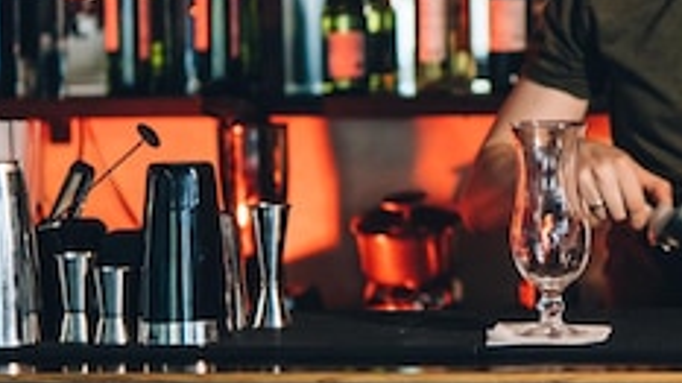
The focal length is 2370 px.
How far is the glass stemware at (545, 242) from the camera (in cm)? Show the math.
Endpoints: (551, 121), (551, 337)
Physical size ≈ 20.9 cm
Size in pixels = 337 - 121 = 216 px
Depth = focal length × physical size / size in pixels = 2370 × 20.9 / 216 = 229.3 cm
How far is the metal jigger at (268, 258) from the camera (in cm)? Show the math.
Endpoints: (270, 201), (270, 330)
Physical size ≈ 13.4 cm
Size in pixels = 330 - 201 = 129 px
Depth = focal length × physical size / size in pixels = 2370 × 13.4 / 129 = 246.2 cm
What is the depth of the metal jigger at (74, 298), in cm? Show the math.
Endpoints: (75, 250), (74, 344)
Physical size ≈ 9.5 cm
Size in pixels = √((75 - 74)² + (344 - 250)²) = 94 px
Depth = focal length × physical size / size in pixels = 2370 × 9.5 / 94 = 239.5 cm
